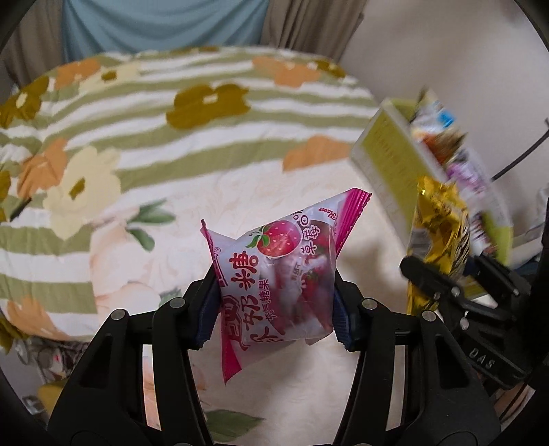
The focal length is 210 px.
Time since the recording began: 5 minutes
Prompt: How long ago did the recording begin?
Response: The recording began 5 minutes ago.

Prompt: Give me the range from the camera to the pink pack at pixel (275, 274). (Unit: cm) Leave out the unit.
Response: 9.6

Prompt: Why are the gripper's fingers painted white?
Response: The gripper's fingers are actually black, not white.

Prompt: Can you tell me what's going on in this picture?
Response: Black gripper fingers hold a shiny pink packet above a bed with a striped, floral cover. On the right, a second black gripper is by a yellow packet, next to an open greenish container full of colourful packages. Blue-grey curtains hang in the background.

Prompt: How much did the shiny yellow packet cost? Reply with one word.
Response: Unknown

